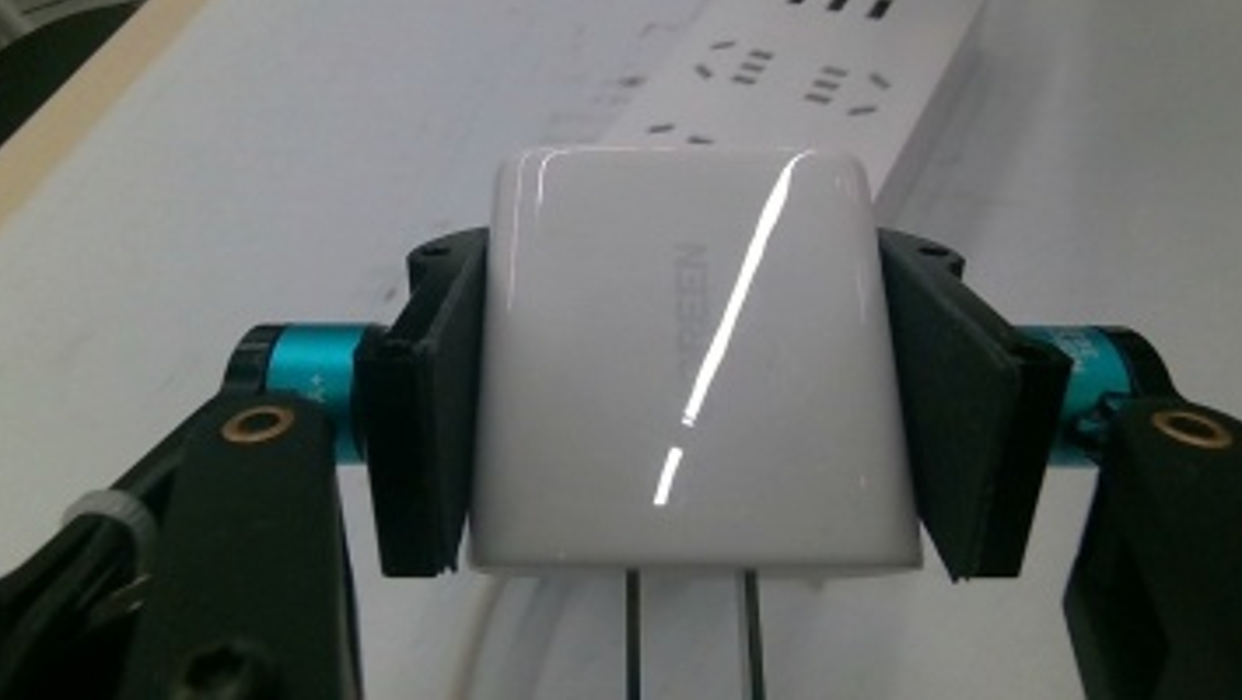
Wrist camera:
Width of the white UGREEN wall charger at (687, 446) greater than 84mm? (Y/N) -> N.
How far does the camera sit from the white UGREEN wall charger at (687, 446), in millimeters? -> Approx. 88mm.
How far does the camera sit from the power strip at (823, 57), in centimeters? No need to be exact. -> Approx. 24cm.
